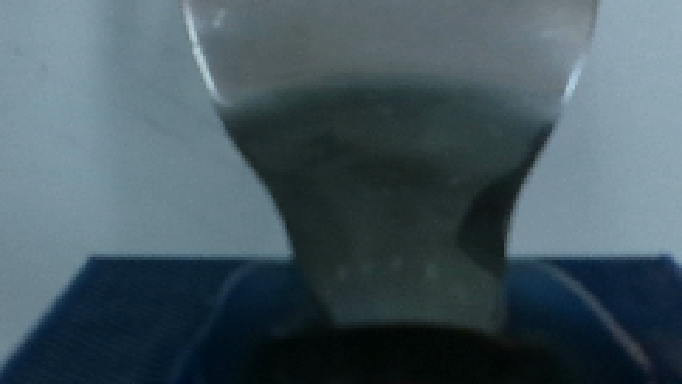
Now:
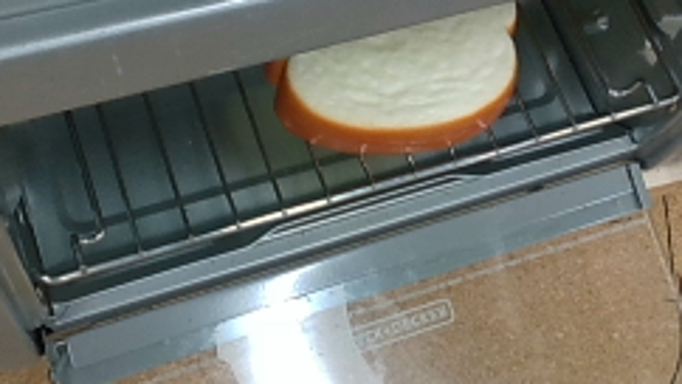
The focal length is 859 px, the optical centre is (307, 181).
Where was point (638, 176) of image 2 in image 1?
out of view
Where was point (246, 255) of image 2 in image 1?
out of view
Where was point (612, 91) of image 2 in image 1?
out of view
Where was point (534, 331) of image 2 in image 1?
out of view
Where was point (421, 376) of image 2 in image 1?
out of view
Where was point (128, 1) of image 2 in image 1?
out of view
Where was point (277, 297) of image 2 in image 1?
out of view
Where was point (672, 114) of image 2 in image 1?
out of view
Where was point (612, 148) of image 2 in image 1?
out of view
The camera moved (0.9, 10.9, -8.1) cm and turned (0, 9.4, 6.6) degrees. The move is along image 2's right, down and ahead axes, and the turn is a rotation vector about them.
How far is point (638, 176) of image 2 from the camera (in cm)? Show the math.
In image 1: out of view, so can't triangulate
Depth ≈ 41.8 cm
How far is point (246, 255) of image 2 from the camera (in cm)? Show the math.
In image 1: out of view, so can't triangulate
Depth ≈ 36.2 cm
